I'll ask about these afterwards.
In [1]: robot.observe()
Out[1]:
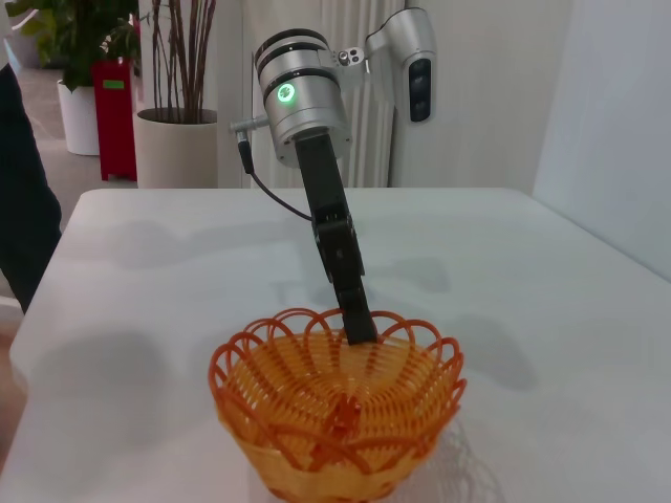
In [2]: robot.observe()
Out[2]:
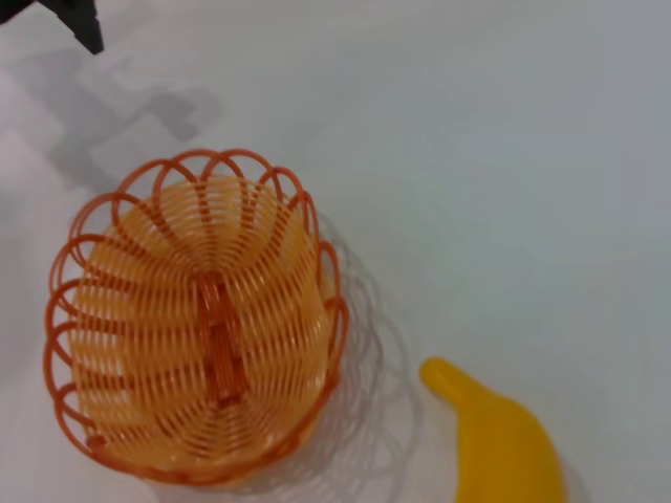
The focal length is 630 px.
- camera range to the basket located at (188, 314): 0.305 metres
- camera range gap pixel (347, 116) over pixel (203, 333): 0.101 metres
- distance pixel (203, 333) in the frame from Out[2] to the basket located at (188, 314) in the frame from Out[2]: 0.014 metres
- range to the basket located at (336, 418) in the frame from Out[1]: 0.361 metres
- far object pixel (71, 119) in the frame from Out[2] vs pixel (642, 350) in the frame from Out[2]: pixel (71, 119) in the frame from Out[2]
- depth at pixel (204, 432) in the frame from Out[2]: 0.259 metres
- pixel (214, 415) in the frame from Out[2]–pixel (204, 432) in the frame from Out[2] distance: 0.008 metres
